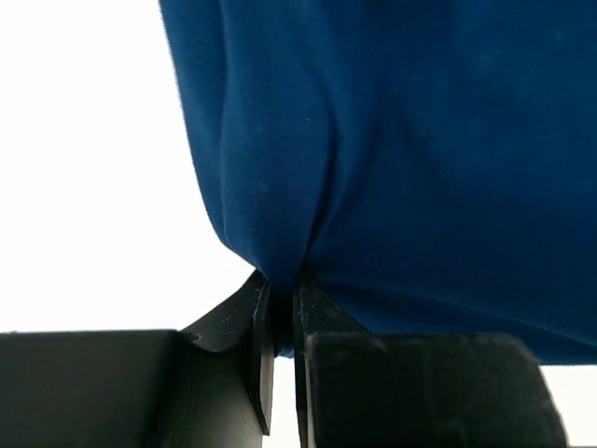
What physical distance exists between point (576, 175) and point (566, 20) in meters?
0.055

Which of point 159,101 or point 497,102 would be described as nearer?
point 497,102

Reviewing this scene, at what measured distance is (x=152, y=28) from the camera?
5.53 inches

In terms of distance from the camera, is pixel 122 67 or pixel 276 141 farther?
pixel 122 67

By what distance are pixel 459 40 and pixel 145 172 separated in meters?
0.141

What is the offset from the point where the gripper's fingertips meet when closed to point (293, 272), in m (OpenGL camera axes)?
(0.003, 0.001, 0.018)

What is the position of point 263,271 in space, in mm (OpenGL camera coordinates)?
(-13, -15, -129)

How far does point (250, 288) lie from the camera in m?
0.110

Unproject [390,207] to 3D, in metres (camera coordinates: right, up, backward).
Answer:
(0.035, 0.008, -0.142)

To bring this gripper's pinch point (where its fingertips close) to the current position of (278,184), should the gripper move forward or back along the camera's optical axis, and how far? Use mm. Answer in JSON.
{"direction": "back", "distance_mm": 22}

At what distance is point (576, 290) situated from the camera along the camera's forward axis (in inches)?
5.86

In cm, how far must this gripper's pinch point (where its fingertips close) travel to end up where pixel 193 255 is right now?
7.0

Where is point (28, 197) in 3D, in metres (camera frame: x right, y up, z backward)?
(-0.134, 0.016, -0.178)

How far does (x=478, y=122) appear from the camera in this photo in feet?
0.431

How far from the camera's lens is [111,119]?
0.158 metres

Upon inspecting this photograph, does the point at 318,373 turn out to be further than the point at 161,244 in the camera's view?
No

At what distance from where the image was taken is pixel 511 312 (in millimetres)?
154

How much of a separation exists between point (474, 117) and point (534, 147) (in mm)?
27

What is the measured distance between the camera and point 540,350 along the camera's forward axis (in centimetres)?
15.7

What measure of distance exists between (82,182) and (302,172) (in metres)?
0.115

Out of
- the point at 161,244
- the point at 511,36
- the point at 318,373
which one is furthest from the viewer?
the point at 161,244

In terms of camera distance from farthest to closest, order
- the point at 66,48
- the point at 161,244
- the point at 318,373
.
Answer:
the point at 161,244
the point at 66,48
the point at 318,373

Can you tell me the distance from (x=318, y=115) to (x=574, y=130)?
0.094m

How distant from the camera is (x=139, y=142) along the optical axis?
164 mm

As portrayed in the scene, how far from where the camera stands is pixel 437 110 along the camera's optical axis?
131 mm

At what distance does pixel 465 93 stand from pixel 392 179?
0.039 metres

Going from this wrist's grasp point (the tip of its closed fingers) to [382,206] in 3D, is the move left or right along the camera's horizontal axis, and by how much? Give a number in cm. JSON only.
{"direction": "right", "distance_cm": 3.8}
